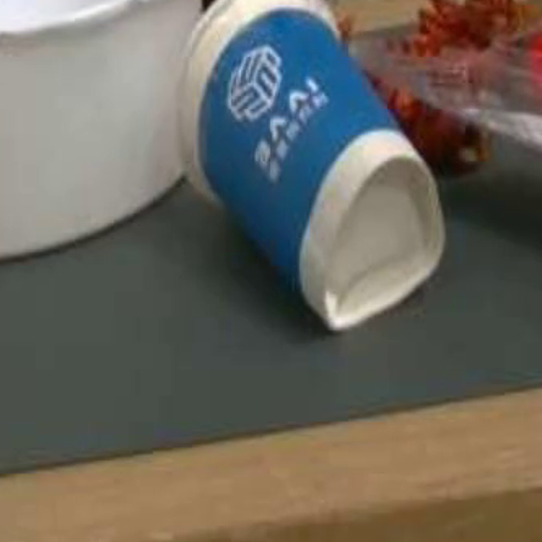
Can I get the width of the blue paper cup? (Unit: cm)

7.9

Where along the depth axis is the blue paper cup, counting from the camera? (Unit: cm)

30.1

